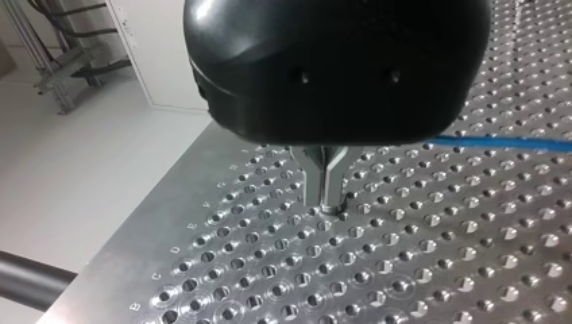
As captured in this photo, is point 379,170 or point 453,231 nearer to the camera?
point 453,231

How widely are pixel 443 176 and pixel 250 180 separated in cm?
13.2

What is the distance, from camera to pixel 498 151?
28.2cm

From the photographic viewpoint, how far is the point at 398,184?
0.890 feet

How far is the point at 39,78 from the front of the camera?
206.4 centimetres

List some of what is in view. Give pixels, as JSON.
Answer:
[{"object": "cable", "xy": [499, 143]}]

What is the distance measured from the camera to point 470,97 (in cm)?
33.6

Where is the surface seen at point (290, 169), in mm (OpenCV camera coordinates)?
(1, -1, 297)

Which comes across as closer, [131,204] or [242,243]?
[242,243]

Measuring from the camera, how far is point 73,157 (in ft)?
5.27

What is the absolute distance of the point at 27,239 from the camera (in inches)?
51.29

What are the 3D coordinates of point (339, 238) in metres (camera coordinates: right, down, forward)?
(0.030, 0.040, 0.243)

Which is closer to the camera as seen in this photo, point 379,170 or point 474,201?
point 474,201

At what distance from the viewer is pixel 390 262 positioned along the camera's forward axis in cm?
22.6

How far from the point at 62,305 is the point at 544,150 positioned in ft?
1.03

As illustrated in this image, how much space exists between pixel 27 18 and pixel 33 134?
0.49m

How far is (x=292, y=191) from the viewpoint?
280mm

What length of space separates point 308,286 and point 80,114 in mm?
1927
